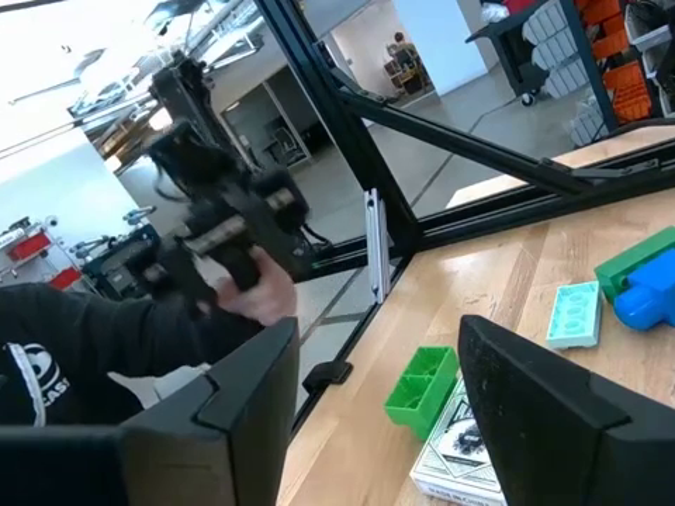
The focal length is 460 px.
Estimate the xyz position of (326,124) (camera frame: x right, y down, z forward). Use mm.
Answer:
(-13, -160, 565)

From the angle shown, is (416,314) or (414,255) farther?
(414,255)

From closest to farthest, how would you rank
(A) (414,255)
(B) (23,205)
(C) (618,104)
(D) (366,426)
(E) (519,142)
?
1. (D) (366,426)
2. (A) (414,255)
3. (C) (618,104)
4. (E) (519,142)
5. (B) (23,205)

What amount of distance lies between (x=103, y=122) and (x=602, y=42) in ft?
13.029

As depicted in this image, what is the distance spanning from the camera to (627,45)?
194.8 centimetres

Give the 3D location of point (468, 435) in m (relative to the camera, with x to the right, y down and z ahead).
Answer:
(0.084, 0.116, 0.288)

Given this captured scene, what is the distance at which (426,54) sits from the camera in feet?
14.726

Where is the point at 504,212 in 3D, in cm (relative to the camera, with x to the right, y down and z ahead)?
(19.9, -4.8, 54.1)

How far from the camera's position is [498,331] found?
93 mm

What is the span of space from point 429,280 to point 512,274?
0.354 ft

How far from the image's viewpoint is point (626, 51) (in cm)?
196.3

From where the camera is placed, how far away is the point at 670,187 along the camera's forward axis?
0.431 metres

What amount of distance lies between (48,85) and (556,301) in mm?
4750

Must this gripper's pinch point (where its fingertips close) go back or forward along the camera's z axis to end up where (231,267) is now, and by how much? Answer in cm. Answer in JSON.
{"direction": "forward", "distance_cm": 23.2}

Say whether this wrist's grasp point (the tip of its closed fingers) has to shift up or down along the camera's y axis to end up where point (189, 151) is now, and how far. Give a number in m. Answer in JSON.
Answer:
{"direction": "up", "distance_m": 0.095}

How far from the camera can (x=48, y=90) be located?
3.950m

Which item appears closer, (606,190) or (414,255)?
(606,190)

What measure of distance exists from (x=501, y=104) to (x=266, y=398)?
165.64 inches

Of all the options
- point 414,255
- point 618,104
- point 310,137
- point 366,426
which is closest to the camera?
point 366,426

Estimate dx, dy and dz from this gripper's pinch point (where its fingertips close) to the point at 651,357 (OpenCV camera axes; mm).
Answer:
(191, 48, 177)

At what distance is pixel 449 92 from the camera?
4.708 meters

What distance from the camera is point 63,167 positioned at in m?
3.923

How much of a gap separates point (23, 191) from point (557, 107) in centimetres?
419.8

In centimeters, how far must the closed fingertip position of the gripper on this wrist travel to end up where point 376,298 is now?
45.9

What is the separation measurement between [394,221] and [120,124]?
434.0 centimetres

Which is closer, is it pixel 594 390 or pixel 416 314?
pixel 594 390

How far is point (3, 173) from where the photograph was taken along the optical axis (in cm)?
365.8
